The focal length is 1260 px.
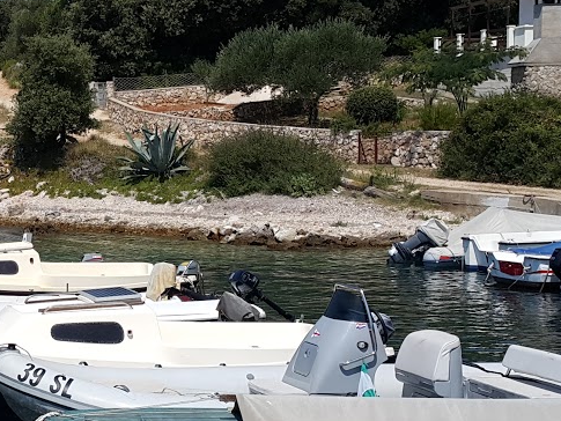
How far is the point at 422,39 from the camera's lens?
6756cm

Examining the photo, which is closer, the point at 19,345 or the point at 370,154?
the point at 19,345

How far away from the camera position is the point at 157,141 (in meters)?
52.1

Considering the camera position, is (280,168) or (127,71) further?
(127,71)

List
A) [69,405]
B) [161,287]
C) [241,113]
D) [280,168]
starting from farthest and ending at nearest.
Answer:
[241,113] → [280,168] → [161,287] → [69,405]

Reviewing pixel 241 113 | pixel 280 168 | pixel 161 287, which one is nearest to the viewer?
pixel 161 287

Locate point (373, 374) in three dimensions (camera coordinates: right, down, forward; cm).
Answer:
(106, 194, 1535)

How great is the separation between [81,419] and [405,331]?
13.6 meters

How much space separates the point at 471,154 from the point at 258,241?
41.2 ft

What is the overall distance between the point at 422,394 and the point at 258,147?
3566cm

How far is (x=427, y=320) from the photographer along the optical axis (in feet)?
92.6

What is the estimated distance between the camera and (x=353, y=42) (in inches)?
2266

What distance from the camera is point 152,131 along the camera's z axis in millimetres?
54531

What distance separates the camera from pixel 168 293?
23.0 meters

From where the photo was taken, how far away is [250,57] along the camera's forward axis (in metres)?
58.6

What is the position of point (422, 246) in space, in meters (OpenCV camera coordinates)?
(4.12, 1.11, 39.24)

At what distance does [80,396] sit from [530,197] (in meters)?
31.3

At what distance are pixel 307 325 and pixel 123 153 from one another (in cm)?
3792

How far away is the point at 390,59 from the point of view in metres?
65.9

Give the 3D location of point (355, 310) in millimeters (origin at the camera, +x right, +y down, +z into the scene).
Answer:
(858, 1190, 15382)

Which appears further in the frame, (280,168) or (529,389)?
(280,168)

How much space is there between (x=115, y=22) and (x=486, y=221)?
109 ft

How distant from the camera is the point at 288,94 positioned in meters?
58.4
